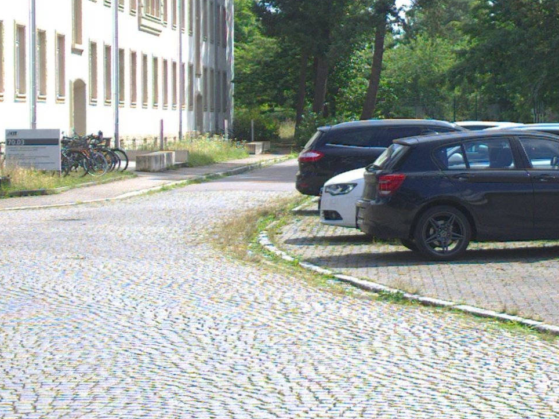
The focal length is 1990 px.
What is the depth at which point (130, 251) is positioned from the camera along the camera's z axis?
23.3 meters

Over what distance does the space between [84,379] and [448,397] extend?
2301mm

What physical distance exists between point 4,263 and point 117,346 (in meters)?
7.69

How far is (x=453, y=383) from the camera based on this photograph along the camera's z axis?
454 inches

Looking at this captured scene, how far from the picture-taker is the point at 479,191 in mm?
22344

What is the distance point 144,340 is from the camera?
46.2 ft

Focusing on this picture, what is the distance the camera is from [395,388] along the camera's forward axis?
11377 millimetres

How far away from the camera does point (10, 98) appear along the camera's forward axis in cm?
5206

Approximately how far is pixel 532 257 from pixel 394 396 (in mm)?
11736

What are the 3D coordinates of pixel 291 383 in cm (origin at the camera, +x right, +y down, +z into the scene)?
(7, 100, 1156)

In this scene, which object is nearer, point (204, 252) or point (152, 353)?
point (152, 353)

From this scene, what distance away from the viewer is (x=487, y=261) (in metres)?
22.2

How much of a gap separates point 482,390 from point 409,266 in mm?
10394

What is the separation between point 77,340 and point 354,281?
6.61 m

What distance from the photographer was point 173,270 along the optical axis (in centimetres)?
2041

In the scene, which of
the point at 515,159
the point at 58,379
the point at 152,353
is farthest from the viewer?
the point at 515,159

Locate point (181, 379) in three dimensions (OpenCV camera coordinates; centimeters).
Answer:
(-58, 100, 1188)

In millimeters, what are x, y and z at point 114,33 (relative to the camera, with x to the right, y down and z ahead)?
(-5666, -6012, 68252)

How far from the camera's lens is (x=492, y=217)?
22.4 m

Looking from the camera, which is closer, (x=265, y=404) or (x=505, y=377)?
(x=265, y=404)

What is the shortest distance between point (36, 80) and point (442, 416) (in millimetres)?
46488

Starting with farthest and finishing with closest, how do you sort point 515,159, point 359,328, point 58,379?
point 515,159
point 359,328
point 58,379

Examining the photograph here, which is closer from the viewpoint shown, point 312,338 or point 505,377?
point 505,377
